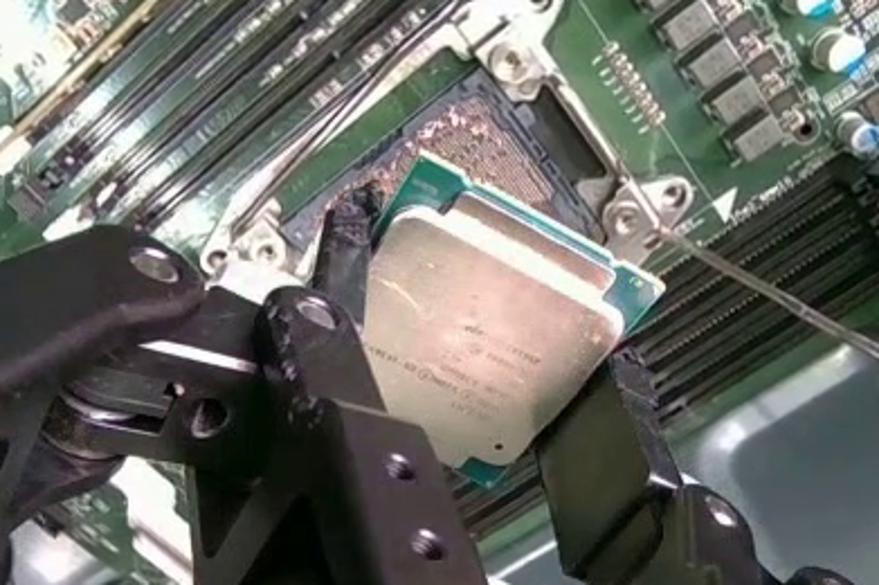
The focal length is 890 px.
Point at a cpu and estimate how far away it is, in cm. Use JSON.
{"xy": [484, 327], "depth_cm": 14.3}
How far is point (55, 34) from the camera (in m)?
0.188
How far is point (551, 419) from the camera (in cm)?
15.4
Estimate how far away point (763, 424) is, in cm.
23.8
